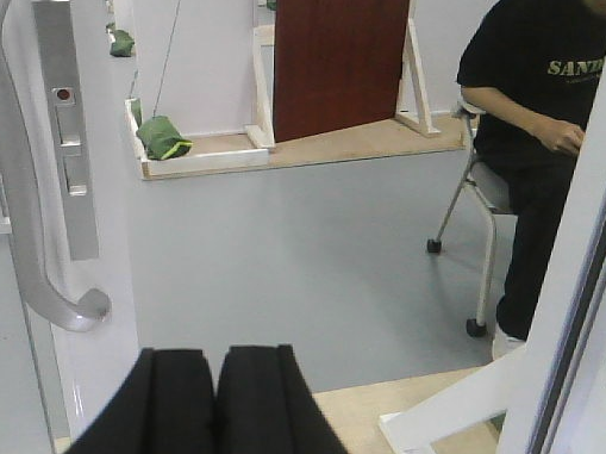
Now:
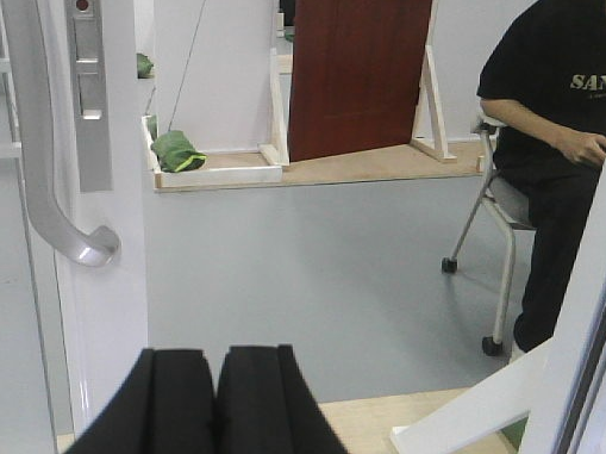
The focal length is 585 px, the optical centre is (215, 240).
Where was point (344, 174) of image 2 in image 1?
[330, 153]
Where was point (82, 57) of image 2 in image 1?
[66, 141]
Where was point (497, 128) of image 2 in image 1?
[476, 115]
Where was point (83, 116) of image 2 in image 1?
[70, 192]
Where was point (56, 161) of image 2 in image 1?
[46, 233]
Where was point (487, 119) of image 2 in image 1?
[467, 106]
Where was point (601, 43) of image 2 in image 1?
[578, 30]
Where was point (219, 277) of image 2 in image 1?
[210, 267]
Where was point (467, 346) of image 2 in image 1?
[451, 328]
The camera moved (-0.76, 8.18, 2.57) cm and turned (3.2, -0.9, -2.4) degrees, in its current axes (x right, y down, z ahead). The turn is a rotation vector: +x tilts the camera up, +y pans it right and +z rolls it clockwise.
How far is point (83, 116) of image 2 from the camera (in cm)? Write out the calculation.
Same point in image 1: (70, 192)
Lens distortion: small
Without the rotation = (70, 192) rotated by (-3.2, 0.9, 2.4) degrees = (82, 219)
Parallax in y = 219 - 116 = 103 px
Pixels from centre = 219 - 240 = -21 px
Depth = (focal length * move down - pixels from centre * move ahead) / parallax = (585 * 8.18 - (-21) * 2.57) / 103 = (4785.3 - (-53.97)) / 103 = 4839.27 / 103 = 47.0 cm
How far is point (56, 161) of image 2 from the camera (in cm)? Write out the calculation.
Same point in image 1: (46, 233)
Lens distortion: small
Without the rotation = (46, 233) rotated by (-3.2, 0.9, 2.4) degrees = (56, 259)
Parallax in y = 259 - 161 = 98 px
Pixels from centre = 259 - 240 = 19 px
Depth = (focal length * move down - pixels from centre * move ahead) / parallax = (585 * 8.18 - 19 * 2.57) / 98 = (4785.3 - 48.83) / 98 = 4736.47 / 98 = 48.3 cm
